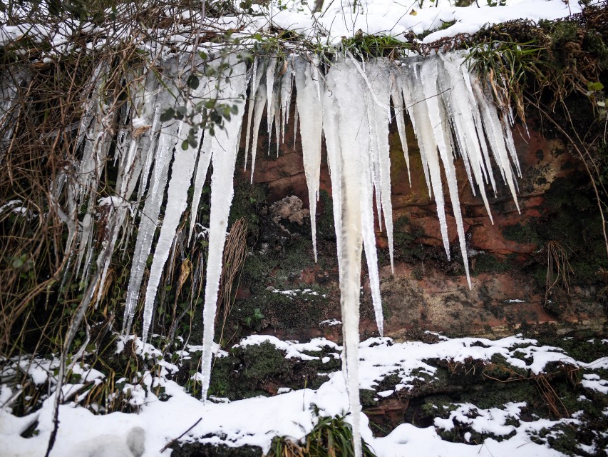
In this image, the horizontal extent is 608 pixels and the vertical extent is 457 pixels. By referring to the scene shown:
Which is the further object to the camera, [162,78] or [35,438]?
[162,78]

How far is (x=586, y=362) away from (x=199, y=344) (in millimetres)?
2400

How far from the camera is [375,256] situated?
179 centimetres

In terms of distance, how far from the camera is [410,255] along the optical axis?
8.89 feet

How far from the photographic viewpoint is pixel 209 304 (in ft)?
5.89

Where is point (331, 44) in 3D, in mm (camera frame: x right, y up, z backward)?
(177, 1158, -2394)

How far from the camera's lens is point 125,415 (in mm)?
1983

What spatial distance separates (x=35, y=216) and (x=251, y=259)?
1.28 meters

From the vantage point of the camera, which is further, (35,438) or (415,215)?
(415,215)

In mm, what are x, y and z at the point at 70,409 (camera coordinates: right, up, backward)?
(-1172, -908, -1946)

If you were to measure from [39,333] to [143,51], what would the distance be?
1787mm

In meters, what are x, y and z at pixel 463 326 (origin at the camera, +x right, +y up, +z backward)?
(1.07, -0.65, -2.51)

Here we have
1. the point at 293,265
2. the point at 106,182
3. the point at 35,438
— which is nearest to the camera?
the point at 35,438

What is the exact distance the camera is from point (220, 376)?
2.35 metres

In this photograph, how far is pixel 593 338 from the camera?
7.67ft

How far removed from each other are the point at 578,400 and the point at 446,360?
2.45 ft

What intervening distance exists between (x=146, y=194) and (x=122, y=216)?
0.42 m

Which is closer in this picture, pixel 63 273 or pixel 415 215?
pixel 63 273

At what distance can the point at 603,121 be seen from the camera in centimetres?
240

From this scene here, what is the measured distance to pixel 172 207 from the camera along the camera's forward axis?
2.00 meters

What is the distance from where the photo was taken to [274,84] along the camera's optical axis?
2.49 meters

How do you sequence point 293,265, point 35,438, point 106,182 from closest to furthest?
point 35,438
point 106,182
point 293,265

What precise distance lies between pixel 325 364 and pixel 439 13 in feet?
7.98
